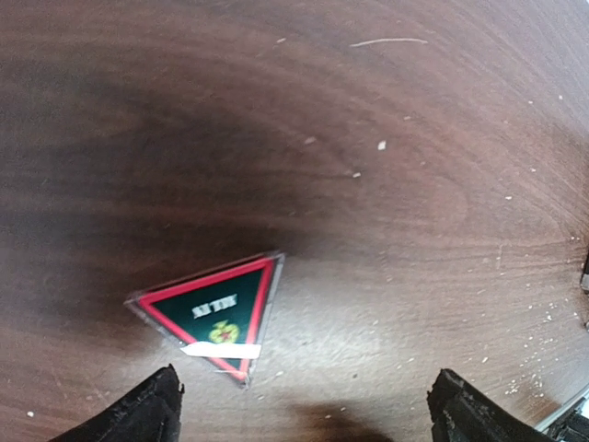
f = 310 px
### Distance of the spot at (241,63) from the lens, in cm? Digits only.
12.1

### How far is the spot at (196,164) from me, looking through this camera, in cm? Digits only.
12.0

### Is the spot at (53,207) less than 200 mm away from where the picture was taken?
Yes

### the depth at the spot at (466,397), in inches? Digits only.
2.8

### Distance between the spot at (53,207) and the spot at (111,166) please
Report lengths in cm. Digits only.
3.2

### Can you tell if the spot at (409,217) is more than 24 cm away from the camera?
No

